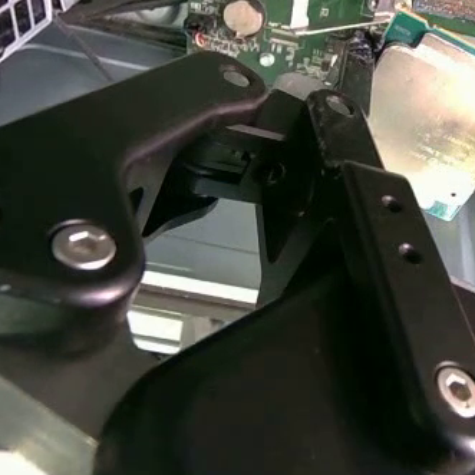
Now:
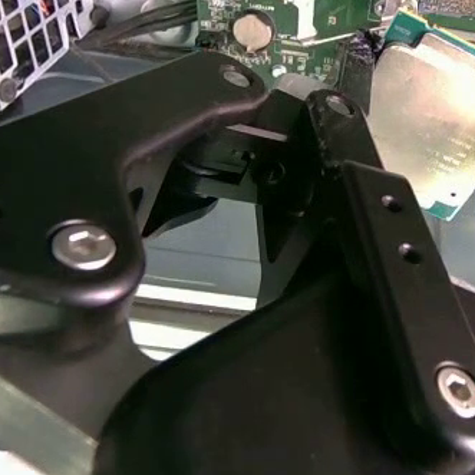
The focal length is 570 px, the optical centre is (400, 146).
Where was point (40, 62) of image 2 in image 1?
[22, 32]
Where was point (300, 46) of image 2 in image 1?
[291, 36]
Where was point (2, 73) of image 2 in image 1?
out of view
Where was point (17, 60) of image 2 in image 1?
out of view
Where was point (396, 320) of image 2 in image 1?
on the gripper
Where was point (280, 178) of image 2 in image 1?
on the gripper
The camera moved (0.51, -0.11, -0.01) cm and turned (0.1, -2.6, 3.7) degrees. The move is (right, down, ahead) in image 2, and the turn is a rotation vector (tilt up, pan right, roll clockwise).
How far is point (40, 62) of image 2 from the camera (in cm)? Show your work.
Match in image 1: (22, 32)
Lens distortion: too large to triangulate
Depth ≈ 27.0 cm
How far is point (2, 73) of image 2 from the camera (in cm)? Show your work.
Match in image 1: out of view, so can't triangulate
Depth ≈ 24.1 cm
